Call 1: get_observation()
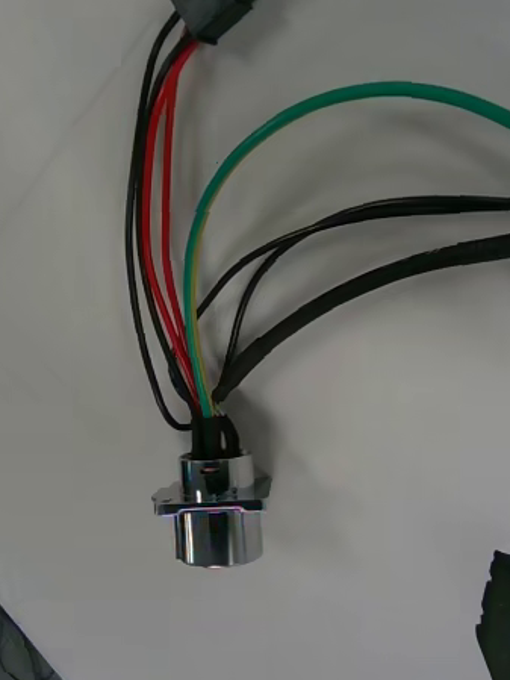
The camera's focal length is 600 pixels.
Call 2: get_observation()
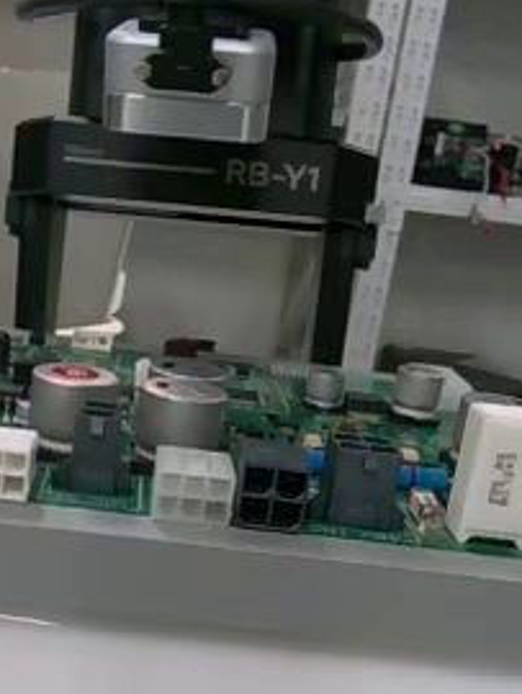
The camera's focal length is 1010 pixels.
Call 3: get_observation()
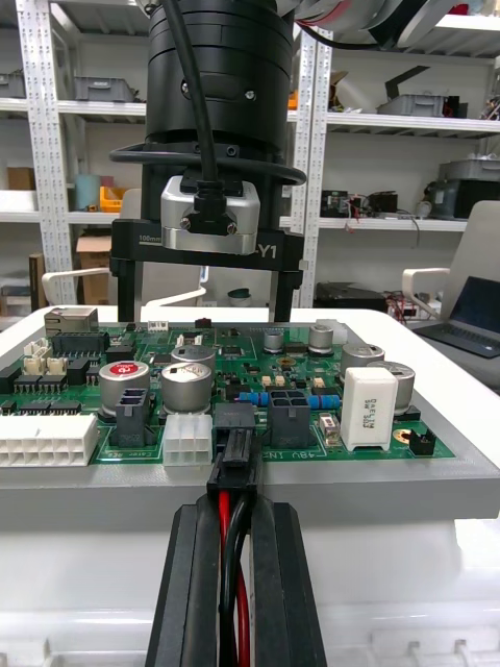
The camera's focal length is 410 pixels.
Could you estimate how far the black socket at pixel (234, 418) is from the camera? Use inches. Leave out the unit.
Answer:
5.2
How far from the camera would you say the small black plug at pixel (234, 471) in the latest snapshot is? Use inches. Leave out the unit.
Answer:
4.2
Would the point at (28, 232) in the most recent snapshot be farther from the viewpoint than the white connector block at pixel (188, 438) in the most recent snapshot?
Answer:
Yes
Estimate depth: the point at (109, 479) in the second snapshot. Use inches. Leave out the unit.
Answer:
7.3
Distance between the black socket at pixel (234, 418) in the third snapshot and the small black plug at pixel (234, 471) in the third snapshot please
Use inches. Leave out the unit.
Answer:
1.0
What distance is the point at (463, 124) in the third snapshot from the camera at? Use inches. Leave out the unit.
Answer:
89.4
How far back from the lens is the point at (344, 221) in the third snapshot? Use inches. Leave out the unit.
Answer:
91.9
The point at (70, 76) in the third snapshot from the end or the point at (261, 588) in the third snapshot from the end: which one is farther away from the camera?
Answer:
point at (261, 588) in the third snapshot from the end
